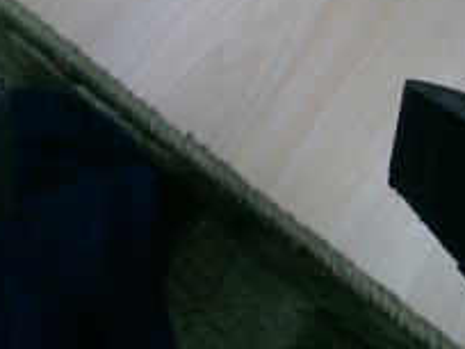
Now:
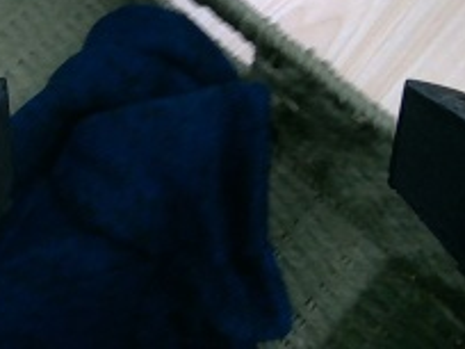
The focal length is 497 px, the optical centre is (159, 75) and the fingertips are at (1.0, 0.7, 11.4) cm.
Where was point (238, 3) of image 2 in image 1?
[112, 85]
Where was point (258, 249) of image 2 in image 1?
[151, 347]
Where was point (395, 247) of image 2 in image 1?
[321, 298]
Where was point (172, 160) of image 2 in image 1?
[50, 265]
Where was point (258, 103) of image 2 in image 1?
[140, 191]
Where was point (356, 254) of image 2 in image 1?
[285, 307]
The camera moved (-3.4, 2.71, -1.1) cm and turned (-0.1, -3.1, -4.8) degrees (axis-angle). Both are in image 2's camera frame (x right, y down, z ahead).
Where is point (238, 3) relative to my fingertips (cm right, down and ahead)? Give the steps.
Match in image 1: (112, 85)
Lens distortion: small
With the camera's turn undone = (112, 85) rotated by (0.1, 3.1, 4.8) degrees = (138, 81)
Shift in x = 138 - 238 = -100 px
Pixels from centre = 138 - 159 = -21 px
Depth = (focal length * move right - pixels from centre * move ahead) / shift = (497 * (-3.4) - (-21) * (-1.1)) / (-100) = (-1689.8 - 23.1) / (-100) = -1712.9 / (-100) = 17.1 cm
Right of the camera = (x - centre x) * depth / focal length = (238 - 159) * 17.1 / 497 = 2.7 cm
Down from the camera = (y - centre y) * depth / focal length = (3 - 75) * 17.1 / 497 = -2.5 cm
Offset = (right, down, depth) - fingertips = (2.7, -2.5, 17.1) - (1.0, 0.7, 11.4) = (1.7, -3.2, 5.7) cm
Would closing now pinch that exact spot? no
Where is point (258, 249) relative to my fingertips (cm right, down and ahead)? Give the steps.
Match in image 1: (151, 347)
Lens distortion: small
With the camera's turn undone = (151, 347) rotated by (0.1, 3.1, 4.8) degrees = (155, 345)
Shift in x = 155 - 258 = -103 px
Pixels from centre = 155 - 159 = -4 px
Depth = (focal length * move right - pixels from centre * move ahead) / shift = (497 * (-3.4) - (-4) * (-1.1)) / (-103) = (-1689.8 - 4.4) / (-103) = -1694.2 / (-103) = 16.4 cm
Right of the camera = (x - centre x) * depth / focal length = (258 - 159) * 16.4 / 497 = 3.3 cm
Down from the camera = (y - centre y) * depth / focal length = (249 - 75) * 16.4 / 497 = 5.7 cm
Offset = (right, down, depth) - fingertips = (3.3, 5.7, 16.4) - (1.0, 0.7, 11.4) = (2.3, 5.0, 5.0) cm
Would closing now pinch that exact spot? no
